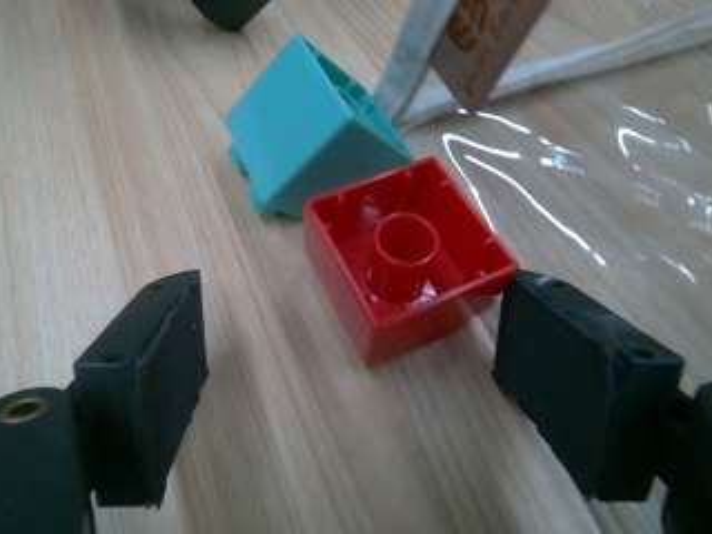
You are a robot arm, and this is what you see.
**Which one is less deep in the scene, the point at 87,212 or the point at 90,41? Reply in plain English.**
Of the point at 87,212 and the point at 90,41, the one in front from the camera's view is the point at 87,212.

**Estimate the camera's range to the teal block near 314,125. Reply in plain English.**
In camera coordinates, the teal block near 314,125 has a depth of 10.4 centimeters.

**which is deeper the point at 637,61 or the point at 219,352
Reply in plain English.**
Comparing the point at 219,352 and the point at 637,61, the more distant object is the point at 637,61.

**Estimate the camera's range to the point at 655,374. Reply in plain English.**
From the viewpoint of this photo, the point at 655,374 is 6.5 centimeters away.

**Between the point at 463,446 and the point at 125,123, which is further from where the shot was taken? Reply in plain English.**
Ranking the point at 125,123 and the point at 463,446 by depth, the farther comes out as the point at 125,123.

